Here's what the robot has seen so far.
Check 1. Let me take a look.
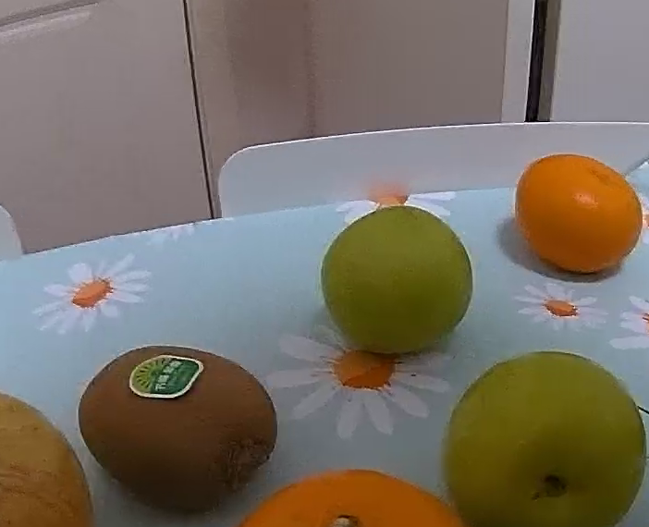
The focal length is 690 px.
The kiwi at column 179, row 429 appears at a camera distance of 17.7 centimeters.
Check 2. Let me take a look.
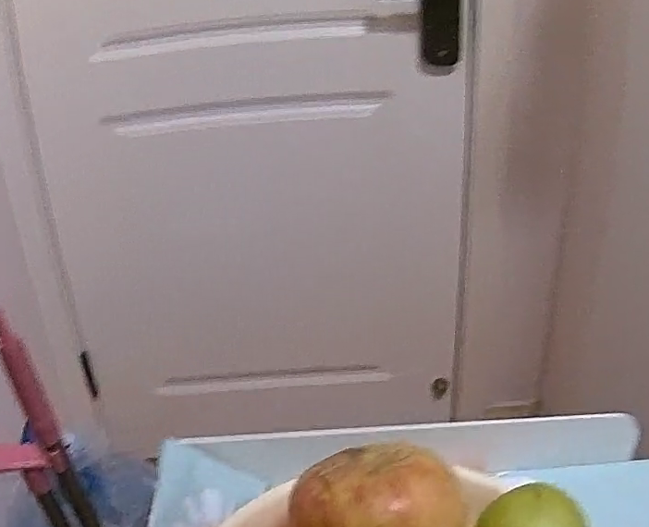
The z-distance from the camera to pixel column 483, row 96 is 115.3 centimeters.
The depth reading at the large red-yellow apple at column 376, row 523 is 23.6 centimeters.
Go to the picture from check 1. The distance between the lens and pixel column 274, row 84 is 119.8 centimeters.
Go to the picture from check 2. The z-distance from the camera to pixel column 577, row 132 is 116.7 centimeters.
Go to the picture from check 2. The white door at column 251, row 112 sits 115.8 centimeters from the camera.
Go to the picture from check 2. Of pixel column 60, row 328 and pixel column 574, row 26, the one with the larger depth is pixel column 60, row 328.
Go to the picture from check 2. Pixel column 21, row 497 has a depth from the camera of 88.2 centimeters.
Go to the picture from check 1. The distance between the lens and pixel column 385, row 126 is 73.3 centimeters.
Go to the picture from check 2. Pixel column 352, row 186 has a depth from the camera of 122.4 centimeters.
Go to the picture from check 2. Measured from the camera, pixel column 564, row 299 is 128.8 centimeters away.
